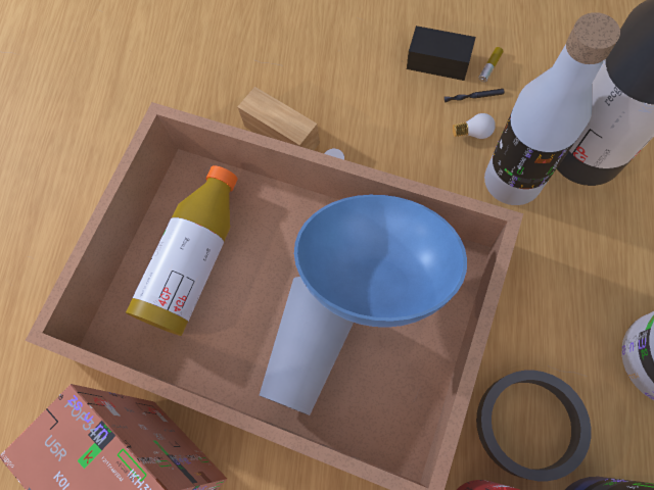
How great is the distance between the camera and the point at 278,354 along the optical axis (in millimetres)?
505

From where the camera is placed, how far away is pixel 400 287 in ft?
1.669

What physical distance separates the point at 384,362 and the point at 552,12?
0.457 meters

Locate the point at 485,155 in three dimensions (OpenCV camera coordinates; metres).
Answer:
(0.171, -0.096, 0.622)

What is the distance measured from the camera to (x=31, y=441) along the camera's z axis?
0.384 m

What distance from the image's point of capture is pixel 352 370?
0.552m

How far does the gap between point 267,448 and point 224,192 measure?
0.831ft

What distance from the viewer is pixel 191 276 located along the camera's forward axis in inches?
21.39

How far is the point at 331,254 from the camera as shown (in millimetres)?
525

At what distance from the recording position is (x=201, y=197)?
56.5 centimetres

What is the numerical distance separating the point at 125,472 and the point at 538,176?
1.391 ft

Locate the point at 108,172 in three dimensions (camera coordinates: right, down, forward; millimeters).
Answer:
(-247, -83, 644)

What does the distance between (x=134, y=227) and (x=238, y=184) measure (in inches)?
4.71

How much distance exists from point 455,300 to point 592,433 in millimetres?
168

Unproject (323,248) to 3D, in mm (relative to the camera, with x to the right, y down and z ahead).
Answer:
(-3, 3, 521)

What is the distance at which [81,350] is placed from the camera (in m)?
0.501

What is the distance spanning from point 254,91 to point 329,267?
227 mm

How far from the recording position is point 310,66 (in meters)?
0.674
